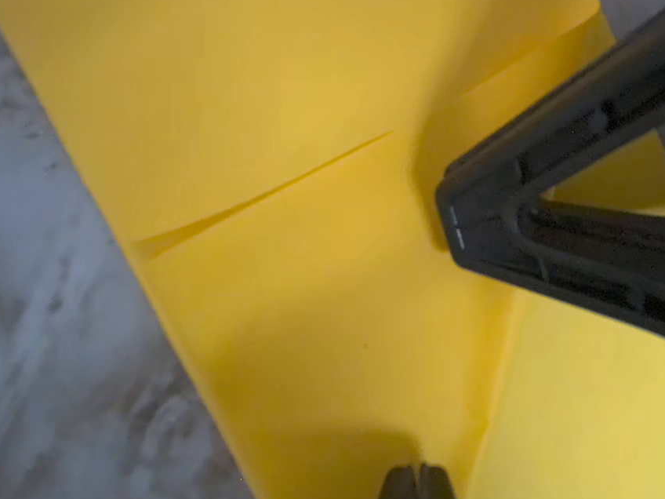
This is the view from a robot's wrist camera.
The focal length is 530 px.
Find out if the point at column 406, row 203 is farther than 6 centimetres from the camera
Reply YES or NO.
YES.
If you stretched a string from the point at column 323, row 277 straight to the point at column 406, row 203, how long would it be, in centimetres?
Around 1.9 centimetres.
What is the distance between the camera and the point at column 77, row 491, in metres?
Around 0.099 metres.
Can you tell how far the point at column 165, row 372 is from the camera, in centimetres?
Around 9.8 centimetres.
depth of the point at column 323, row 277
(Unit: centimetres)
Around 9.6 centimetres.
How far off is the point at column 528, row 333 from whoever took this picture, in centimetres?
Around 9.9 centimetres.
